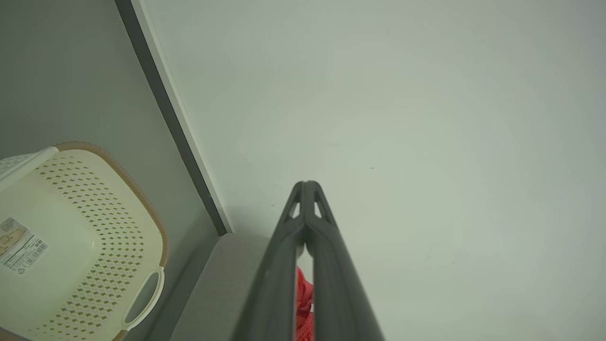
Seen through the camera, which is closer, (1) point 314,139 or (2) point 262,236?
(1) point 314,139

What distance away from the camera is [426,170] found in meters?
0.681

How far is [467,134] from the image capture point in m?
0.610

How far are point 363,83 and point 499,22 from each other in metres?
0.312

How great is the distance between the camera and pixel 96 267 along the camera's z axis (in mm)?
440

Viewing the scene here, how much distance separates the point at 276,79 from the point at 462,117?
49.1cm

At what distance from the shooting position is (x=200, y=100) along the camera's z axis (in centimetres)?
59.3

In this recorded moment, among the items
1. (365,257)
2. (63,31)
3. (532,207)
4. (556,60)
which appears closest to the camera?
(63,31)

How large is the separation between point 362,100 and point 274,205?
0.426 m

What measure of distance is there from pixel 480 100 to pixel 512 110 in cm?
9.0

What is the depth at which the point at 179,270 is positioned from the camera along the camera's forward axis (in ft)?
2.302

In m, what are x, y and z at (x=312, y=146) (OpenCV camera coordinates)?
(0.023, -0.098, 0.658)

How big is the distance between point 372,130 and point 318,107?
0.524ft

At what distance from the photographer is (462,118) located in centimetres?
59.1

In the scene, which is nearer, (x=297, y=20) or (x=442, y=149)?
(x=297, y=20)

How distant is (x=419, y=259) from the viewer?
0.878m

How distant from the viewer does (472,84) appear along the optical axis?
545mm

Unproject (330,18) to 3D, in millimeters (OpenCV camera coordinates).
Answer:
(57, -355, 493)

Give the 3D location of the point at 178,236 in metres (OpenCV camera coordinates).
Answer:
(-0.397, 0.175, 0.712)

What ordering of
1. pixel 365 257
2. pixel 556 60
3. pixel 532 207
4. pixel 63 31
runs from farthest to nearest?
pixel 365 257, pixel 532 207, pixel 556 60, pixel 63 31

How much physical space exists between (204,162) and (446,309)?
1160 millimetres

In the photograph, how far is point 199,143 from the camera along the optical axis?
66.0 centimetres

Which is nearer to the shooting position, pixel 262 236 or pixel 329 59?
pixel 329 59
